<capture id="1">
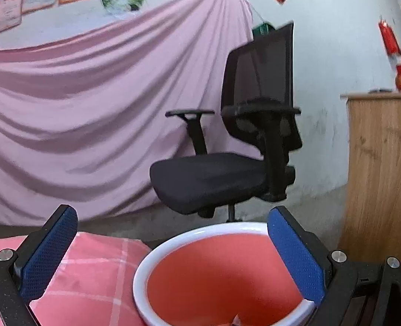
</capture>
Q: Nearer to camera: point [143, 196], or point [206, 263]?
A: Point [206, 263]
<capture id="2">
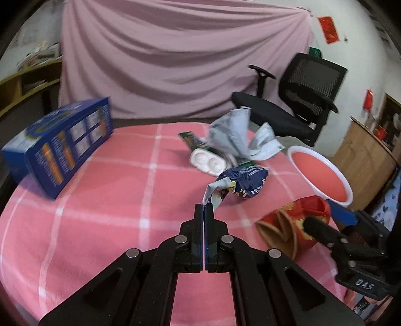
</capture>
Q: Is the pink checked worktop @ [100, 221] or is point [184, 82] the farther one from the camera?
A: Point [184, 82]
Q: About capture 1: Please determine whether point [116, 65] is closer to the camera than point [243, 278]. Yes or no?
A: No
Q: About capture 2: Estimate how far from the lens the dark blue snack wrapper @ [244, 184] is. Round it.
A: 16 cm
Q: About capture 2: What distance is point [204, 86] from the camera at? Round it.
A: 94 cm
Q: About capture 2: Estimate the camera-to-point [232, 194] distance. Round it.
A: 20 cm
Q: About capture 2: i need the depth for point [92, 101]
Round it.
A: 20 cm
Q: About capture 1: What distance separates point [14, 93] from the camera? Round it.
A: 85 cm
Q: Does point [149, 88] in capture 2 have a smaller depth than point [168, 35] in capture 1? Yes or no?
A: Yes
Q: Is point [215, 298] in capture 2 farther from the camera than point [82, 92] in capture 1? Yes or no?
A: No
